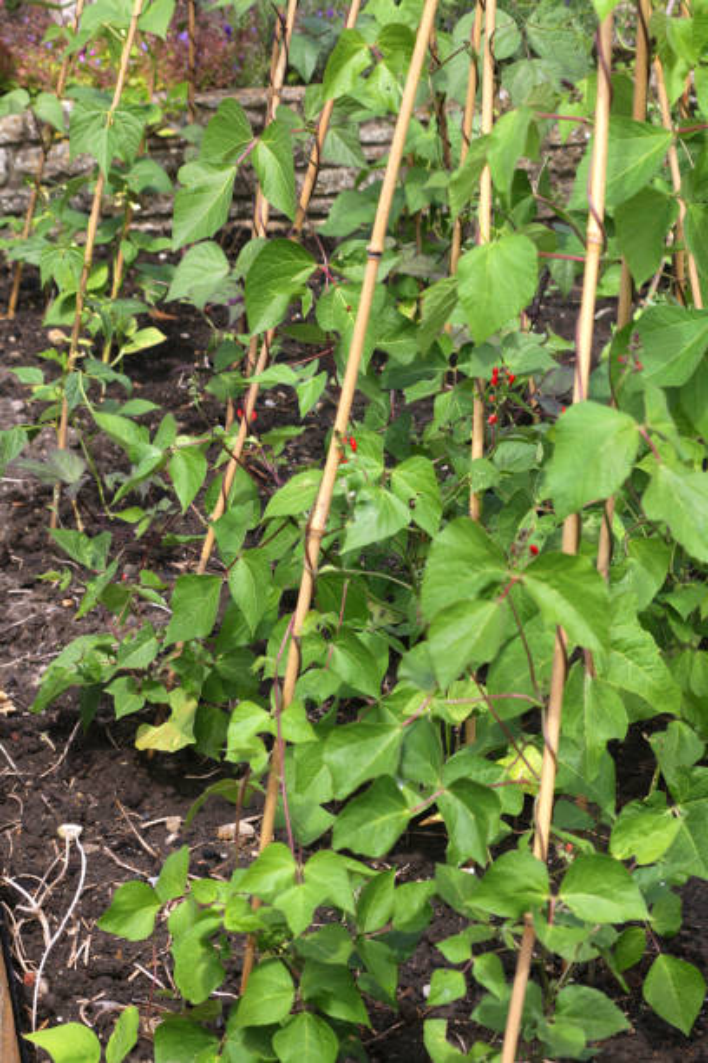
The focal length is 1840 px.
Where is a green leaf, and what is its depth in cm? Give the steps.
Pixel: (590, 455)
Edges: (559, 518), (613, 409)
Size in pixels = sqrt((613 - 559)**2 + (518 - 409)**2) = 122 px
True size ~ 11.2 cm
Distance from the camera = focal length * true size / size in pixels = 1840 * 11.2 / 122 = 168.9 cm
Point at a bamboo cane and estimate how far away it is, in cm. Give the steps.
Pixel: (675, 181)
Edges: (656, 56), (696, 308)
Size in pixels = sqrt((696 - 656)**2 + (308 - 56)**2) = 255 px
True size ~ 36.6 cm
Distance from the camera = focal length * true size / size in pixels = 1840 * 36.6 / 255 = 264.1 cm
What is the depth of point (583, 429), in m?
1.692
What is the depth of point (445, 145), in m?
2.703
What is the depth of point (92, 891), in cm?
266.6
